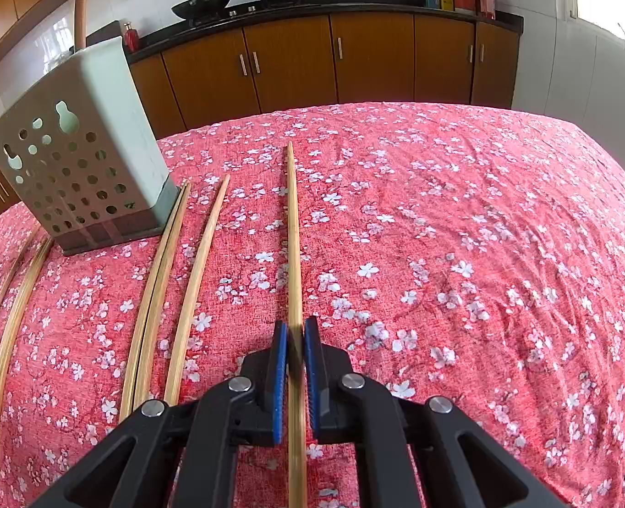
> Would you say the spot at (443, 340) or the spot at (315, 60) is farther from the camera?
The spot at (315, 60), it's more distant.
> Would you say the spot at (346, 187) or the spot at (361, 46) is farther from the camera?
The spot at (361, 46), it's more distant.
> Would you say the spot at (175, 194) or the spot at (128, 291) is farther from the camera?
The spot at (175, 194), it's more distant.
